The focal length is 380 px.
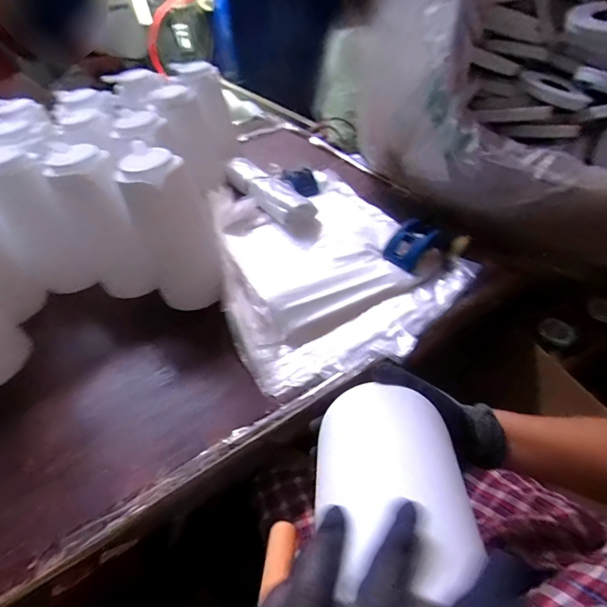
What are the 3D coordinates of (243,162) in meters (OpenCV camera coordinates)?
(-0.140, -0.330, 0.884)

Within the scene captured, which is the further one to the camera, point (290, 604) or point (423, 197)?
point (423, 197)

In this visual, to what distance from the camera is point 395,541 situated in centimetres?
17.7

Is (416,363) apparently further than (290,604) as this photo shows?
Yes

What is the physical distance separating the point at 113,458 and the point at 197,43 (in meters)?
2.434

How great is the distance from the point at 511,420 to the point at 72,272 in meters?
0.717

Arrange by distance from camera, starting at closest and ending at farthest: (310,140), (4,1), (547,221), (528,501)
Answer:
(528,501), (547,221), (310,140), (4,1)

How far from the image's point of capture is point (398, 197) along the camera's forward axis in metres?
0.926

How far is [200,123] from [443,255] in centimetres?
56.3

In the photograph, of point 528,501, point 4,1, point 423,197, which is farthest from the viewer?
point 4,1

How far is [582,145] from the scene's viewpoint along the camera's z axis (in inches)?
31.66

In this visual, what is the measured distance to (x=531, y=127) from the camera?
730 millimetres

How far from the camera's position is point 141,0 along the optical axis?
5.874 feet

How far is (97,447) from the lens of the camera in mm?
502

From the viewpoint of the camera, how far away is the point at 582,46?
2.852 feet

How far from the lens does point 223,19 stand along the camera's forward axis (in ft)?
6.905

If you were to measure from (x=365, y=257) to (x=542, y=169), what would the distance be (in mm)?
318

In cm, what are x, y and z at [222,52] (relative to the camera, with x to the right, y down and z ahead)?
(-47.9, -147.9, 222.4)

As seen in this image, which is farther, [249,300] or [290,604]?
[249,300]

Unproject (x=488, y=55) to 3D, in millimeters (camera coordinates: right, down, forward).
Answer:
(441, -593, 901)

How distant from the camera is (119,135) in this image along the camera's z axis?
2.104ft

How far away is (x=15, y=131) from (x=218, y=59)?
196.1 centimetres

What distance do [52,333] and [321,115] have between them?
2.433 meters
